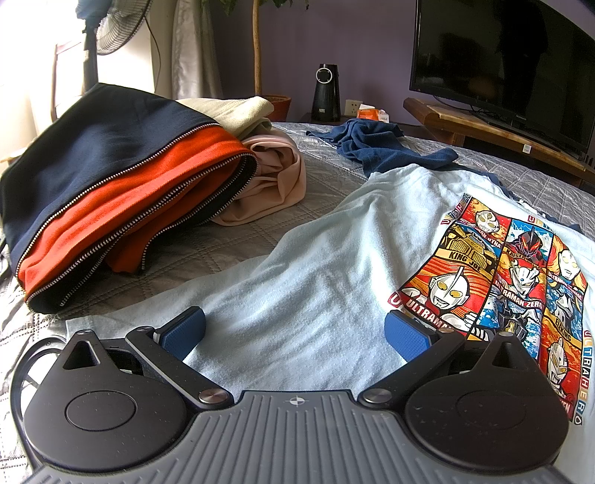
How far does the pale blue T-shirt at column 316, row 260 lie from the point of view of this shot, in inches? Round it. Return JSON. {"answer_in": 7}
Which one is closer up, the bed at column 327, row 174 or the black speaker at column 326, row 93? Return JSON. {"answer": "bed"}
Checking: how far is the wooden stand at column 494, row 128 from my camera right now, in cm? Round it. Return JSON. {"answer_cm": 75}
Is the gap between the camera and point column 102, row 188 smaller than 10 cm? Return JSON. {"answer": false}
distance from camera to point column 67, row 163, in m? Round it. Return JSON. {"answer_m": 0.20}
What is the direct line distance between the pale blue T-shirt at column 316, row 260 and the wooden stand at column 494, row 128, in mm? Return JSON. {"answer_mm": 1015}
